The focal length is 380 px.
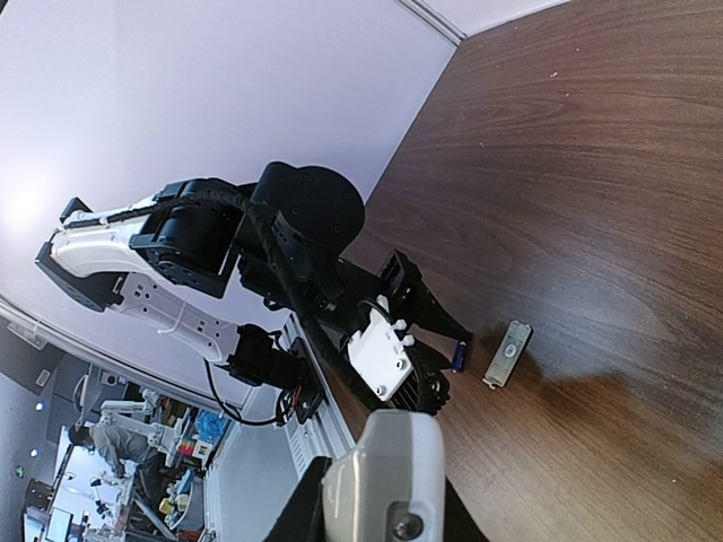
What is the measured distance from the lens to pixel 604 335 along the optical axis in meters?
0.240

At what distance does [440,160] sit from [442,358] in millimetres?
330

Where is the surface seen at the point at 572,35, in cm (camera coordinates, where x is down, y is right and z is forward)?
(-31.7, 27.9, 40.3)

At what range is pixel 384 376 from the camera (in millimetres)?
255

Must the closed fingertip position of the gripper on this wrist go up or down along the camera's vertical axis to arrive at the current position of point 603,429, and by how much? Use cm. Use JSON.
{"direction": "down", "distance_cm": 5.4}

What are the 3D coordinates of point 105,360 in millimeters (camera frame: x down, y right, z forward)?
(203, -577, 694)

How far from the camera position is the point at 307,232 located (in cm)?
21.7

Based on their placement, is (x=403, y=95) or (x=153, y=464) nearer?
(x=403, y=95)

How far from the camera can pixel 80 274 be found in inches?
13.63

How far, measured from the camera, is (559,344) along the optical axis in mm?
272

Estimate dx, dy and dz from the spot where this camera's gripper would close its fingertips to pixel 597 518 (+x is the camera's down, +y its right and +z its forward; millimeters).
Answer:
(106, 146, 86)

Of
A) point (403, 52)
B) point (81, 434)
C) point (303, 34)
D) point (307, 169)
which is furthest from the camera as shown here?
point (81, 434)

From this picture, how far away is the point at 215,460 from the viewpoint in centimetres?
86.8

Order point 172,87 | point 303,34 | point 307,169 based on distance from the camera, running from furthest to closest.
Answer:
point 303,34 → point 172,87 → point 307,169

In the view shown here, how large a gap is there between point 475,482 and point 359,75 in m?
0.737

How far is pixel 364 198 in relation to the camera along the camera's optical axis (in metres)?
0.787

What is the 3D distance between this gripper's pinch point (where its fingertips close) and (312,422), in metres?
0.490

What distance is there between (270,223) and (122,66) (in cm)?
65.0

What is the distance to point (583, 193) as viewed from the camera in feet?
1.014

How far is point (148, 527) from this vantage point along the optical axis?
2.563m

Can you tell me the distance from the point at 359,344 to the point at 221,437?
81.9 centimetres

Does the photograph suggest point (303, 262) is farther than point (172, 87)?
No

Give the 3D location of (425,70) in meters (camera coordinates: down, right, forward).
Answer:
(-0.435, 0.128, 0.760)

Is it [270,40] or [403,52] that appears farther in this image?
[403,52]

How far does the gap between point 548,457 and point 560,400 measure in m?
0.044

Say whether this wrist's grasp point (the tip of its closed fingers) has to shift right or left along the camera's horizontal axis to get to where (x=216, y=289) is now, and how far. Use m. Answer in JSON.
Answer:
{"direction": "left", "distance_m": 0.115}

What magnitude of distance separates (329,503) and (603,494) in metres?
0.223
